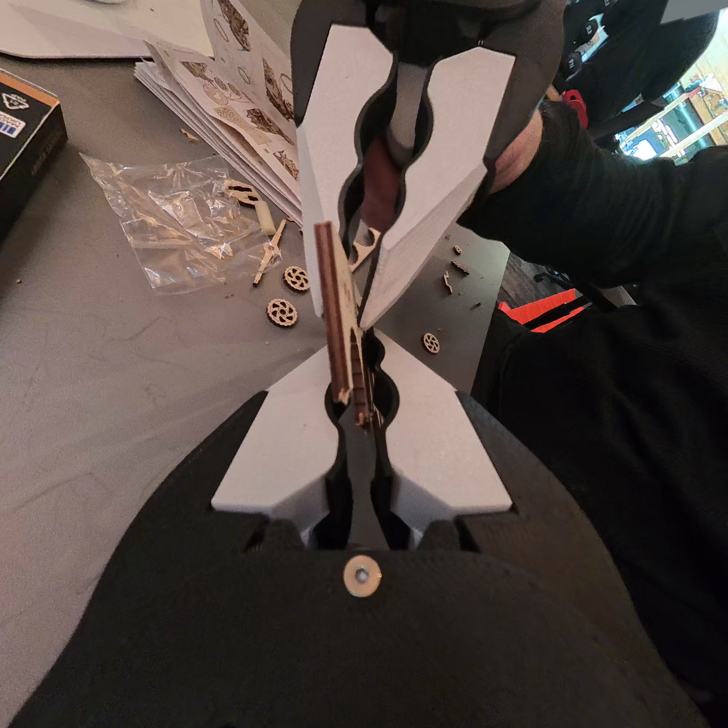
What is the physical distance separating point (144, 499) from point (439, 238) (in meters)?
0.167

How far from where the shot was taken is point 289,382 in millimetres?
99

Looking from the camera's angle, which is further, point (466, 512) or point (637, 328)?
point (637, 328)

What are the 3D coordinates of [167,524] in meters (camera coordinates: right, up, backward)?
(-0.039, -0.032, -0.060)

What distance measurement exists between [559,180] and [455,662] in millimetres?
322

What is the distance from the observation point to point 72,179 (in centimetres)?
17.3

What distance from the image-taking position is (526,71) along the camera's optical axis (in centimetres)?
10.0

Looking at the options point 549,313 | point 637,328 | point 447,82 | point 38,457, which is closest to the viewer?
point 447,82

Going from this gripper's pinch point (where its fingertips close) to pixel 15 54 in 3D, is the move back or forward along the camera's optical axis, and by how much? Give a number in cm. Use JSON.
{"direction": "forward", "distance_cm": 2.6}

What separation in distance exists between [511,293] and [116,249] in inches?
97.22

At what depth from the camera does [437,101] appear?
9.9 centimetres

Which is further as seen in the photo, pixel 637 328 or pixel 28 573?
pixel 637 328

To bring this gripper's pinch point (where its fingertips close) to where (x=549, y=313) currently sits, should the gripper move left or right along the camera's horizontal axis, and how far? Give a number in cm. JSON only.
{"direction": "right", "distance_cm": 53.4}

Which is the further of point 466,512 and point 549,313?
point 549,313

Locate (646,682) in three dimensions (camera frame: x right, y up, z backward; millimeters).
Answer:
(39, -44, -42)

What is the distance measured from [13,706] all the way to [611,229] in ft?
1.536

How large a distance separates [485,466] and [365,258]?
0.253 m

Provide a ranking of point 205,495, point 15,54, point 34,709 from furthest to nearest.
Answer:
point 15,54 → point 205,495 → point 34,709

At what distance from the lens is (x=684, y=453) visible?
8.44 inches

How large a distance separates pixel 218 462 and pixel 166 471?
101 mm

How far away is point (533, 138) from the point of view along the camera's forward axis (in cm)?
20.8

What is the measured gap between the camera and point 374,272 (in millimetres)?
95

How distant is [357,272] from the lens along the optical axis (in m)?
0.275

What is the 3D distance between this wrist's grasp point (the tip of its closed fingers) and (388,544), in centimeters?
14.2

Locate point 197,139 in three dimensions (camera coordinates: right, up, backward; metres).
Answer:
(-0.128, 0.173, -0.235)

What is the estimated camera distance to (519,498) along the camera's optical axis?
0.065 m

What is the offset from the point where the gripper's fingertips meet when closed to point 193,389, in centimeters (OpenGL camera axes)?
(-9.4, -3.0, -1.6)
